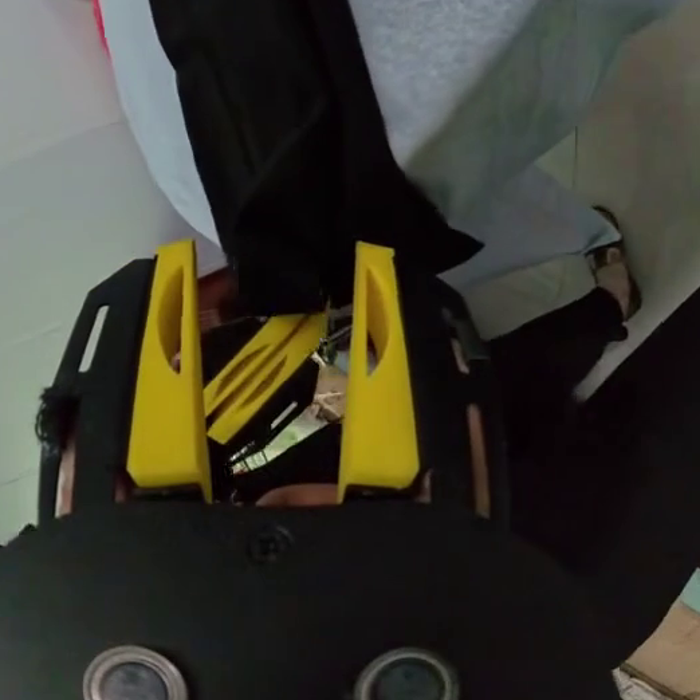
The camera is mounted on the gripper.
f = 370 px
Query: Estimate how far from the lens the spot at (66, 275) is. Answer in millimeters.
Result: 1144 millimeters
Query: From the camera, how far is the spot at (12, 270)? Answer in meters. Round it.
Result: 0.99 meters
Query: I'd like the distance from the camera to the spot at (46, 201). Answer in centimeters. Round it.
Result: 94 centimeters
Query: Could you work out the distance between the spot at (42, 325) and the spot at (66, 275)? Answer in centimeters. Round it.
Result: 26 centimeters
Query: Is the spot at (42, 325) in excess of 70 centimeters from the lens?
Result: yes
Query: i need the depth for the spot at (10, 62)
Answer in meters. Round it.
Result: 0.59 meters
